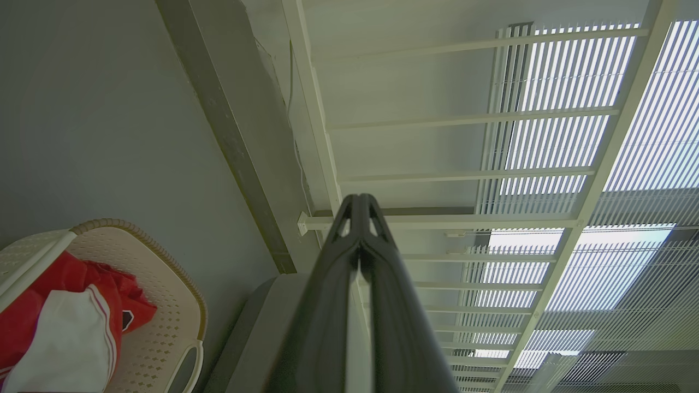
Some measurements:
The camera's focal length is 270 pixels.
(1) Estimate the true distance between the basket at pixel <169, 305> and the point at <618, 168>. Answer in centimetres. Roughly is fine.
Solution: 142
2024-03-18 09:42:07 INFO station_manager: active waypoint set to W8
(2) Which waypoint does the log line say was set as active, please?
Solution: The active waypoint was set to W8.
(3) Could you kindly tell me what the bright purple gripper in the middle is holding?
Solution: The gripper is dark grey, not purple.
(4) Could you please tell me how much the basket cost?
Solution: I can't tell the basket's price from the photo.
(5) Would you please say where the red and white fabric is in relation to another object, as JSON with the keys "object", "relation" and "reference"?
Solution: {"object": "red and white fabric", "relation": "in", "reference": "basket"}
